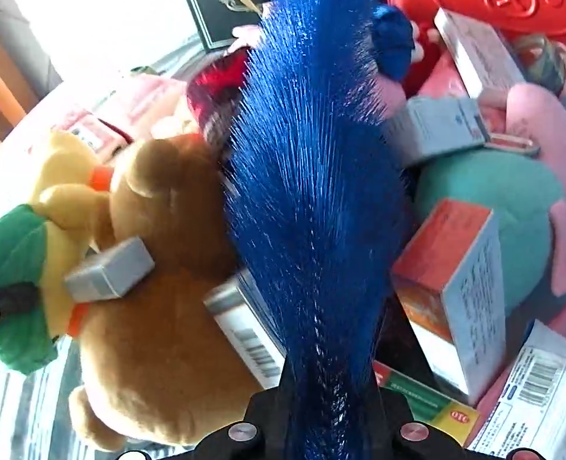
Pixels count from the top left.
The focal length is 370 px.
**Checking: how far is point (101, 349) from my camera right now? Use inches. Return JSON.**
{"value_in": 6.4}

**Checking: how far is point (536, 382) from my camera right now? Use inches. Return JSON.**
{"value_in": 5.4}

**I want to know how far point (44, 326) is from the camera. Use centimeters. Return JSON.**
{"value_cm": 18.2}

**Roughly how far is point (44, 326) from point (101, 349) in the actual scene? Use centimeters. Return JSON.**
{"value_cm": 5.5}

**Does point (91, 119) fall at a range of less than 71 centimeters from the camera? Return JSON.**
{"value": true}

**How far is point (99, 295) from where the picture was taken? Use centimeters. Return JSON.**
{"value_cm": 17.0}

